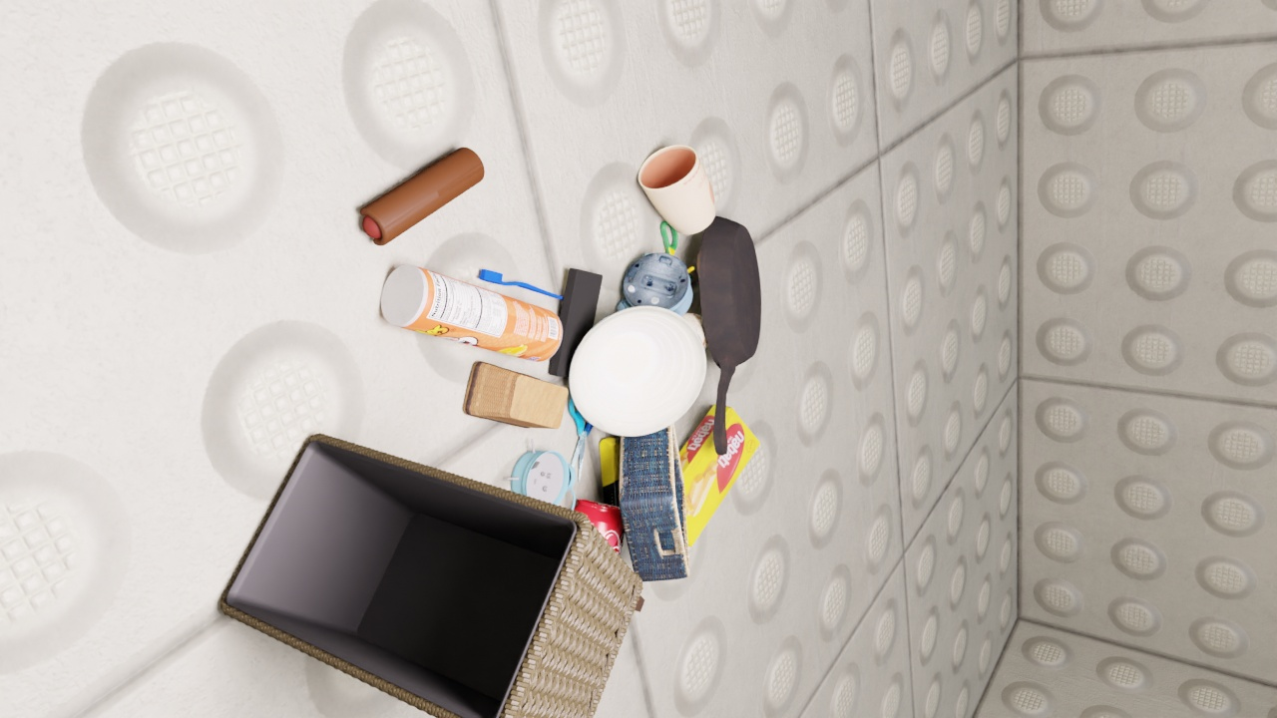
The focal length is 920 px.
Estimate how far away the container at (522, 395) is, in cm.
104.3
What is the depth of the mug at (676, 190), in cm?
124.6
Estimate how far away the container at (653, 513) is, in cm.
119.2
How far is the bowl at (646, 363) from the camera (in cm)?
116.1
